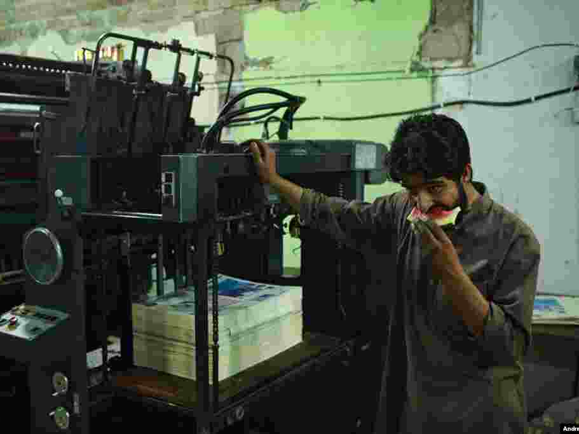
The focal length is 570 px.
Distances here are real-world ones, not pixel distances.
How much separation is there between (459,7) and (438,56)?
20 centimetres

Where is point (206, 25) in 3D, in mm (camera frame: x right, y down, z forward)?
(-433, -1002, 3005)

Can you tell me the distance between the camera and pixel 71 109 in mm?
1263

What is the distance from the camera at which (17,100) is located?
5.49ft

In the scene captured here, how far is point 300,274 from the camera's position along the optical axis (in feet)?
5.66

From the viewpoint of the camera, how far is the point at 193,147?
1646mm

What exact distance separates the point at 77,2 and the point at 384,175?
2.64m

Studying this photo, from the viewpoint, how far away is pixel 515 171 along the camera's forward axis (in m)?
2.31

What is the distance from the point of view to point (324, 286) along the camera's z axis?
1.66 metres

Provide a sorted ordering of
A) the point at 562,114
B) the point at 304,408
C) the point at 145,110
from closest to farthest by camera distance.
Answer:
the point at 145,110
the point at 304,408
the point at 562,114

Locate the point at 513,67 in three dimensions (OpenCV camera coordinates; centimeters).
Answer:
(88, -59, 228)

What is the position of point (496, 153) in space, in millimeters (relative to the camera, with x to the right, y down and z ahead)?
(832, -256, 2331)

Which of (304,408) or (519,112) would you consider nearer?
(304,408)

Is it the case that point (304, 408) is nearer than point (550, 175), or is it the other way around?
point (304, 408)

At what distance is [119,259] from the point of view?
53.9 inches

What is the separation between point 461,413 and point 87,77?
1.13 metres

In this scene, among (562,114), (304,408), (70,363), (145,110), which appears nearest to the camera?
(70,363)

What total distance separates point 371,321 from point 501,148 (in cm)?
105

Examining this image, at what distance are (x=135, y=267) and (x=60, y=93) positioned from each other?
766mm

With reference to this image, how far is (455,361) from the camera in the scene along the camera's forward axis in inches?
50.0

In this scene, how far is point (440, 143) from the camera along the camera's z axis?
1182 mm

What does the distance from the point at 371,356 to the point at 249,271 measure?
1.48 feet

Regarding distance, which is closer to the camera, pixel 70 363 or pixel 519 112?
pixel 70 363
